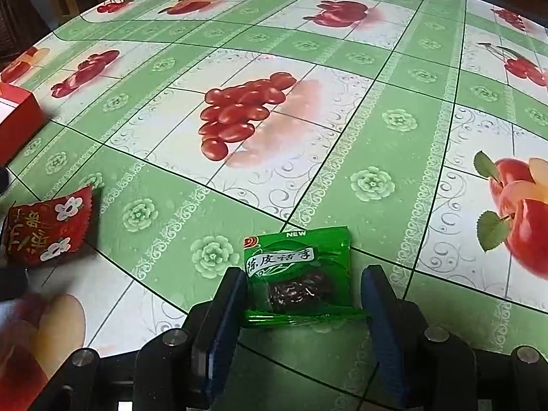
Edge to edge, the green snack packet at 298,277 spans 39 millimeters.
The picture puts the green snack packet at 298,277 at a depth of 111 millimeters.
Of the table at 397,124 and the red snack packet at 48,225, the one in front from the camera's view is the red snack packet.
